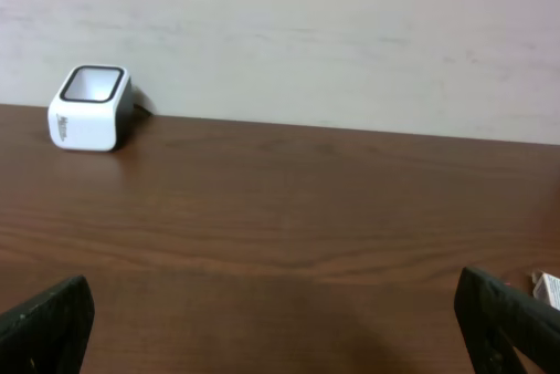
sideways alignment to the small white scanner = Left by 22.8 centimetres
